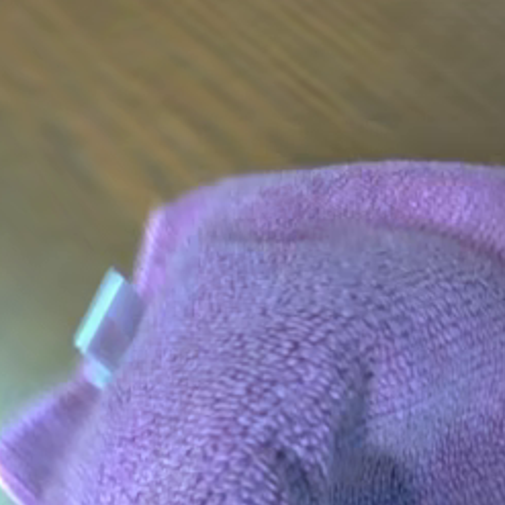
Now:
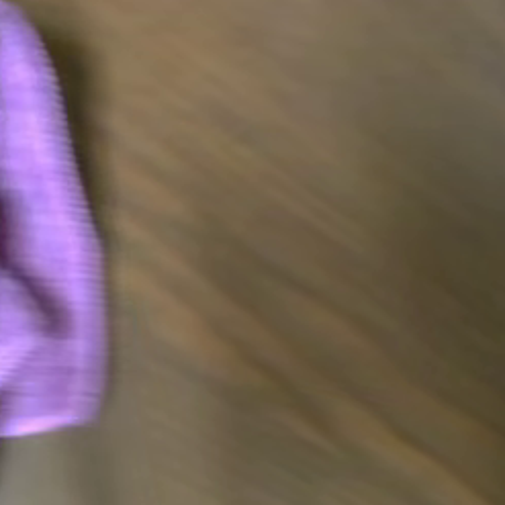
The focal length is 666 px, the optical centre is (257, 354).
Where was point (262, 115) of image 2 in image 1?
[403, 86]
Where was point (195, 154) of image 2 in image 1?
[328, 124]
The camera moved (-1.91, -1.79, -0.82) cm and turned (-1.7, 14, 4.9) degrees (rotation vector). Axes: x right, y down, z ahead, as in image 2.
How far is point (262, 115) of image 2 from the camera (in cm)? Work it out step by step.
In image 1: (403, 86)
Lens distortion: small
With the camera's turn undone = (403, 86) rotated by (1.7, -14, -4.9) degrees = (215, 64)
Disparity in y = 64 − 115 = -51 px
Pixels from centre = 64 − 354 = -290 px
Depth = (focal length × move down − pixels from centre × move ahead) ÷ disparity = (666 × (-1.79) − (-290) × (-0.82)) ÷ (-51) = (-1192.14 − 237.8) ÷ (-51) = -1429.94 ÷ (-51) = 28.0 cm
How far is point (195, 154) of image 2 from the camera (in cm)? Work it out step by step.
In image 1: (328, 124)
Lens distortion: small
With the camera's turn undone = (328, 124) rotated by (1.7, -14, -4.9) degrees = (143, 101)
Disparity in y = 101 − 154 = -53 px
Pixels from centre = 101 − 354 = -253 px
Depth = (focal length × move down − pixels from centre × move ahead) ÷ disparity = (666 × (-1.79) − (-253) × (-0.82)) ÷ (-53) = (-1192.14 − 207.46) ÷ (-53) = -1399.6 ÷ (-53) = 26.4 cm
